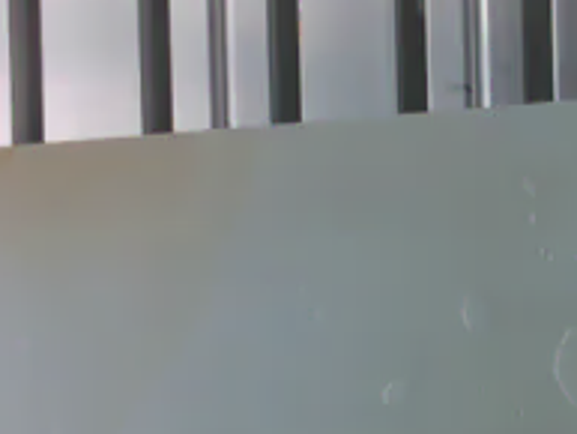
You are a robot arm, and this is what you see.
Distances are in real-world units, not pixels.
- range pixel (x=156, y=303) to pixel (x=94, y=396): 3.5 cm
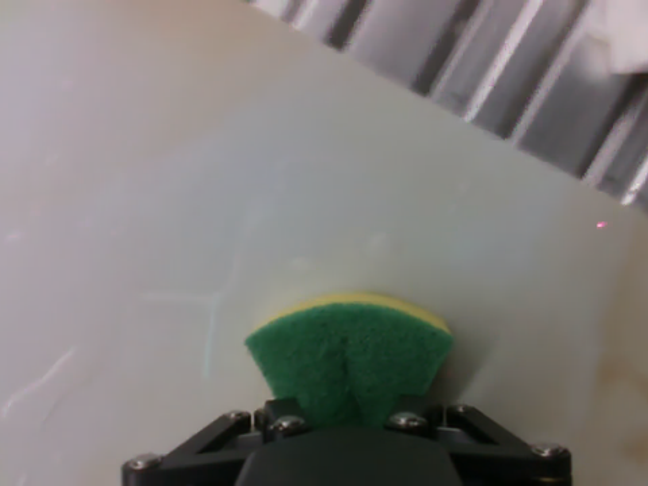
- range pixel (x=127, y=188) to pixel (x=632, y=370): 23.5 cm
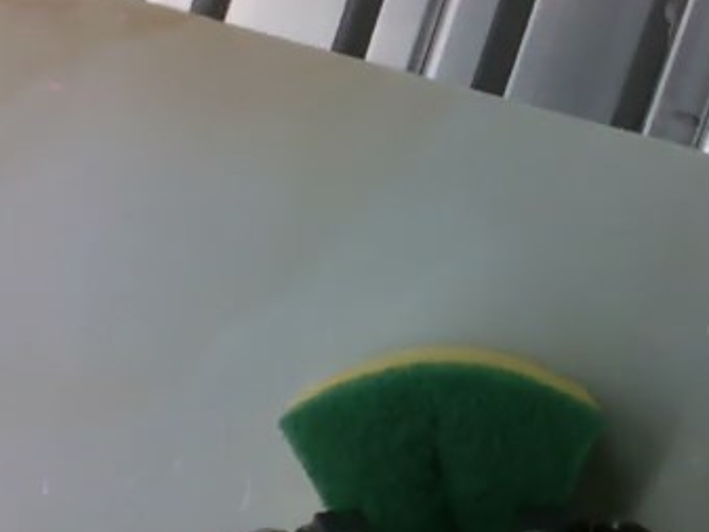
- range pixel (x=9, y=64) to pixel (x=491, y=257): 14.2 cm
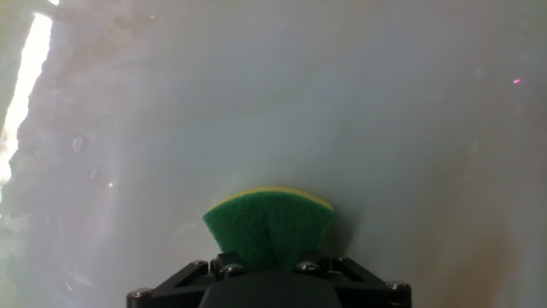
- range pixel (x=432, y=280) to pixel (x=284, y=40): 19.2 cm
